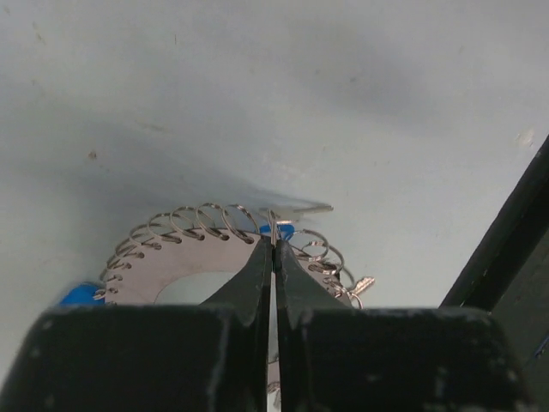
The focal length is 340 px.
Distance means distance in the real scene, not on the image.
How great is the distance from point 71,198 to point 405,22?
0.205m

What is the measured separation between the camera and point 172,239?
197 mm

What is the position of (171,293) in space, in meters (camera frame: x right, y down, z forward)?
(-0.067, 0.053, 0.211)

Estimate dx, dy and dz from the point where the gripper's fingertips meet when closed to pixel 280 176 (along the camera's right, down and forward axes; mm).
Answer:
(3, -37, 47)

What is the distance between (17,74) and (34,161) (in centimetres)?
4.2

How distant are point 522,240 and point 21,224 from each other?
0.327 meters

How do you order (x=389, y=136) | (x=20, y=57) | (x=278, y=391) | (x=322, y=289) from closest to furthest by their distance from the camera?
(x=322, y=289) → (x=20, y=57) → (x=389, y=136) → (x=278, y=391)

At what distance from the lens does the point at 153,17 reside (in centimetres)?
16.1

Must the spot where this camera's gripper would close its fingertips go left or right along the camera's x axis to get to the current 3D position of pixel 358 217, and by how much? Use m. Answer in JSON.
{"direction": "right", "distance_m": 0.054}

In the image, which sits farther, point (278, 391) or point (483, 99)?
point (278, 391)

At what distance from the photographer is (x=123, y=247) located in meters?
0.194

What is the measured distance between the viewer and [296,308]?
3.08 inches

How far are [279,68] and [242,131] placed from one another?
3.9 cm

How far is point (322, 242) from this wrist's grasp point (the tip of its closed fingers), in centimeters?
7.1

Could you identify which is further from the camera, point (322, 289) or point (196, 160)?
point (196, 160)

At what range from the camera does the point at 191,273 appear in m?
0.207

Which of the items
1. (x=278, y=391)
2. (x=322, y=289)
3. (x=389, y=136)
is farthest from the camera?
(x=278, y=391)

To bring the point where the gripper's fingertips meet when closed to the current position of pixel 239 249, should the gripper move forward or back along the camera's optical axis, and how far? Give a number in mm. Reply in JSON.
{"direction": "forward", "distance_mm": 52}

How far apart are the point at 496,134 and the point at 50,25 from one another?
0.835 ft

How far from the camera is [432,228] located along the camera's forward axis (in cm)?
22.5

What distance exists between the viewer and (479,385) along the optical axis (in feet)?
0.100

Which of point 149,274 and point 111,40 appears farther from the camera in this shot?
point 149,274

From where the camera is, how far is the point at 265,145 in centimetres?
18.9

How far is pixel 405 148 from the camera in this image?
0.667 feet

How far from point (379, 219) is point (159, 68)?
0.155 metres

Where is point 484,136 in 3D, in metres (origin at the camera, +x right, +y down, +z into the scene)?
(0.130, -0.045, 0.210)

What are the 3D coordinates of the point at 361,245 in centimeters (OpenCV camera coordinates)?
(5.5, 2.4, 22.0)
